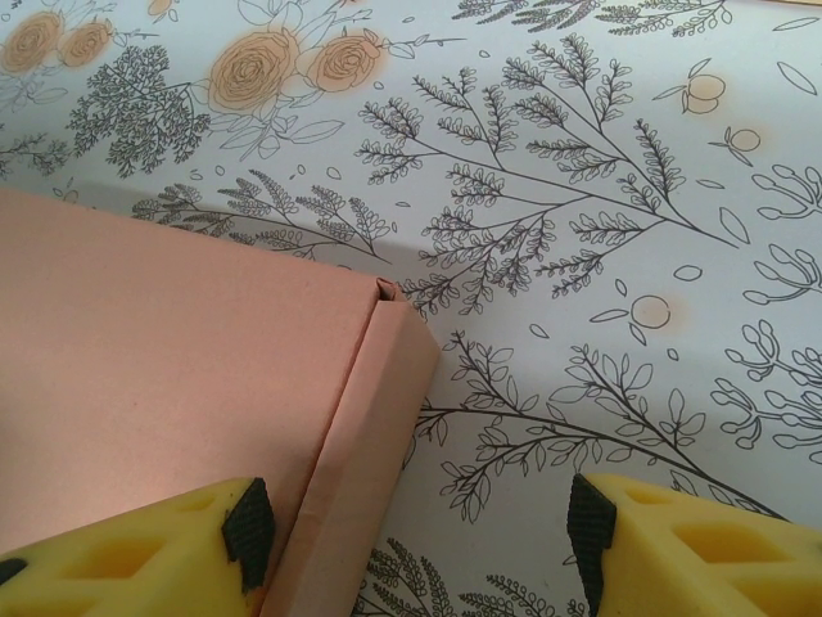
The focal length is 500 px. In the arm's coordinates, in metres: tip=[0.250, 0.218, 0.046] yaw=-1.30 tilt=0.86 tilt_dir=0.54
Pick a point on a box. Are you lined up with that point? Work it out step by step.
Box: at (175, 360)
Where the gripper would land if lowered vertically: (460, 501)
Error right in the picture ~ -0.051 m
Error up in the picture ~ 0.029 m
Picture right, in the arm's axes = (cos(yaw), sin(yaw)) = (cos(-1.30), sin(-1.30)) = (0.267, -0.964)
Picture up, in the arm's axes = (-sin(yaw), cos(yaw)) = (0.964, 0.267)
Move = error right * picture right + error up * picture up = -0.051 * (0.267, -0.964) + 0.029 * (0.964, 0.267) = (0.014, 0.057) m
Goal = tip + move = (0.250, 0.218) + (0.014, 0.057) = (0.264, 0.275) m
Length of the move = sqrt(0.014**2 + 0.057**2) = 0.059 m
Lined up (within 0.02 m)? 0.059 >= 0.02, so no
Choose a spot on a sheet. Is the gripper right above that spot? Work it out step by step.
Sheet: at (583, 180)
Where the gripper would land if lowered vertically: (460, 501)
Error right in the picture ~ 0.041 m
Error up in the picture ~ 0.084 m
Picture right, in the arm's axes = (cos(yaw), sin(yaw)) = (cos(-1.30), sin(-1.30)) = (0.267, -0.964)
Picture up, in the arm's axes = (-sin(yaw), cos(yaw)) = (0.964, 0.267)
Move = error right * picture right + error up * picture up = 0.041 * (0.267, -0.964) + 0.084 * (0.964, 0.267) = (0.092, -0.017) m
Goal = tip + move = (0.250, 0.218) + (0.092, -0.017) = (0.342, 0.201) m
Length of the move = sqrt(0.092**2 + (-0.017)**2) = 0.094 m
Lined up (within 0.02 m)? 0.094 >= 0.02, so no
